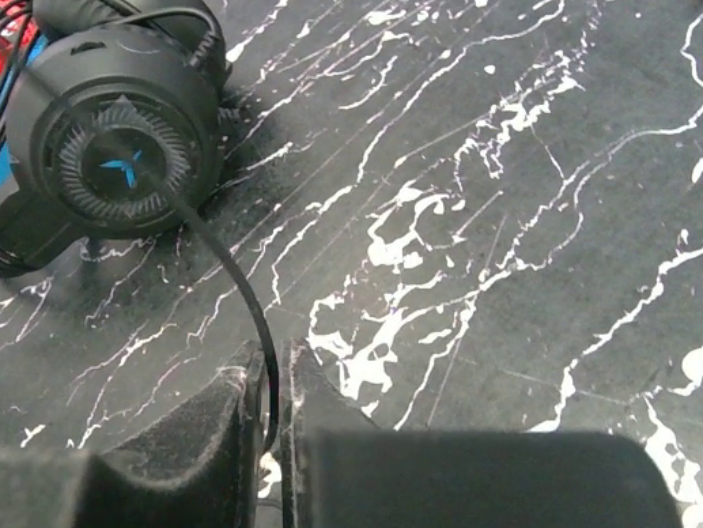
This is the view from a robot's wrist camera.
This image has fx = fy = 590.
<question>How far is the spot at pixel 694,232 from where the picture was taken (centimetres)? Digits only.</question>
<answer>21.3</answer>
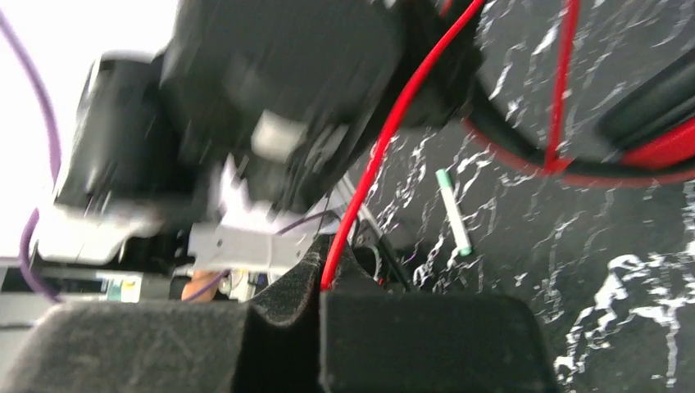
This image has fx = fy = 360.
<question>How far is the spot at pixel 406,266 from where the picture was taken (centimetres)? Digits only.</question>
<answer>54.9</answer>
